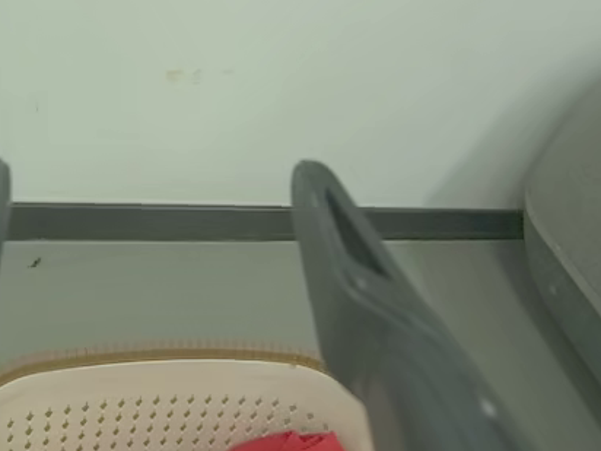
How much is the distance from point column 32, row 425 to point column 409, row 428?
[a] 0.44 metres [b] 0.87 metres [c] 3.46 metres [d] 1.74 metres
[a] 0.44 metres
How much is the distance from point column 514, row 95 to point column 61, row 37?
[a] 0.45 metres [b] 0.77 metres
[a] 0.45 metres
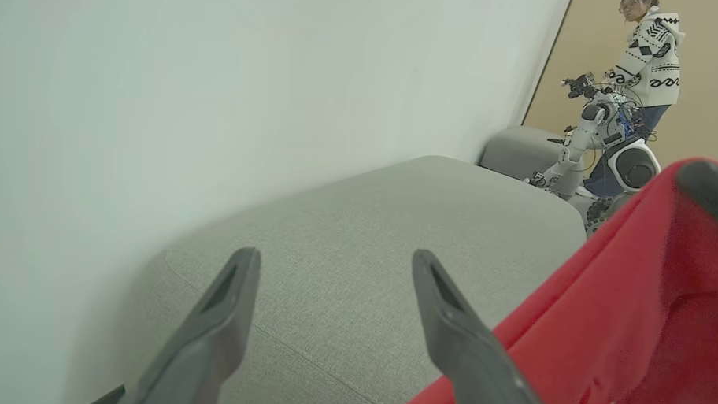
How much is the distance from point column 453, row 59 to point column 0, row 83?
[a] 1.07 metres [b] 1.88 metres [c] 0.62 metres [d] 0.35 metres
[a] 1.07 metres
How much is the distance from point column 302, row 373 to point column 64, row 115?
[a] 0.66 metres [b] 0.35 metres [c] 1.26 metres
[b] 0.35 metres
